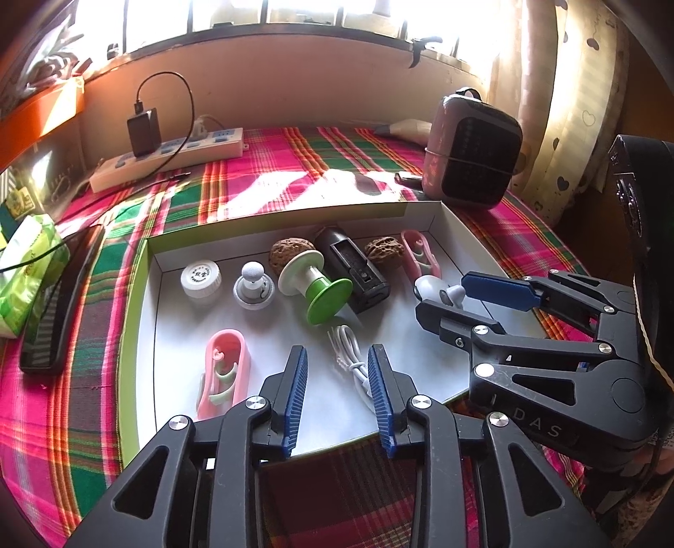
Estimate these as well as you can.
1. Quick one: pixel x=314, y=480 or pixel x=415, y=197, which is farther out from the camera?
The more distant is pixel x=415, y=197.
2. Quick one: pixel x=466, y=103 or pixel x=221, y=431, which is farther out from the camera?
The more distant is pixel x=466, y=103.
3. Quick one: pixel x=187, y=350 or pixel x=493, y=346, which is farther out from the camera?
The more distant is pixel x=187, y=350.
4. How far is pixel x=410, y=312 away from pixel x=314, y=480?
Around 12.1 cm.
